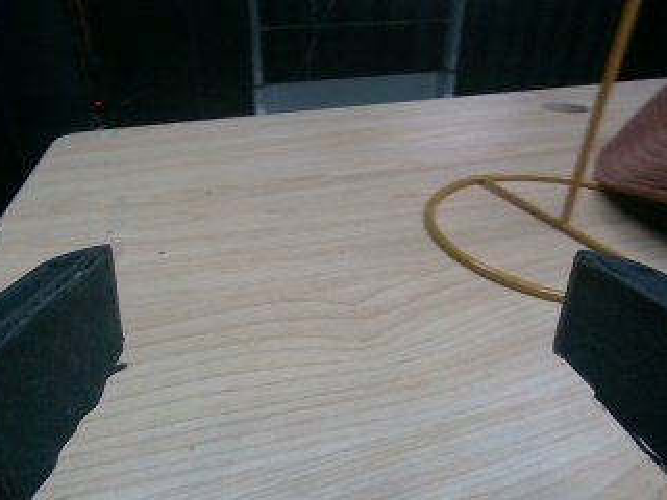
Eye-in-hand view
Depth estimate for point (119, 76), please.
62.4 inches
Measure how far point (119, 76) and point (580, 119) are from each other.
62.4 inches
Depth of point (55, 71) from the viewer?
44.8 inches
In terms of distance from the camera, by what margin does point (580, 119) exceed point (472, 290)?
10.3 inches
Distance from camera to point (378, 351): does it exceed 4.2 inches? (yes/no)
yes
What's the camera's distance to point (180, 386)?
6.9 inches
Camera distance of point (105, 455)?
5.8 inches
Based on this photo, what's the distance between point (472, 290) and point (55, 71)?
51.5 inches
